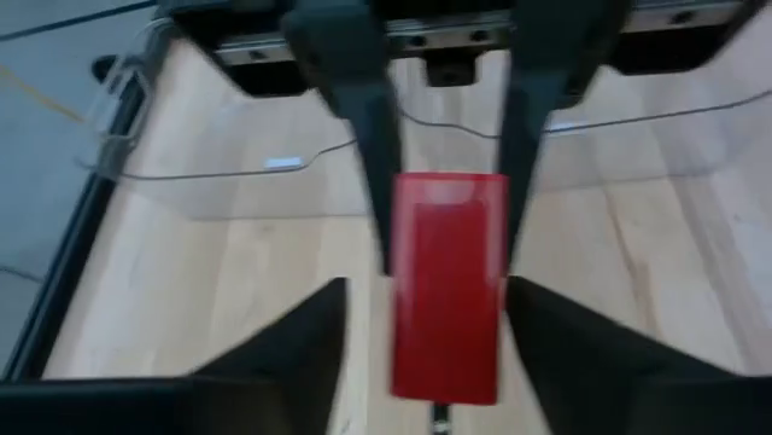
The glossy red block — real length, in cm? ~5.8 cm
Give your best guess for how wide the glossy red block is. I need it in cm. ~2.7 cm
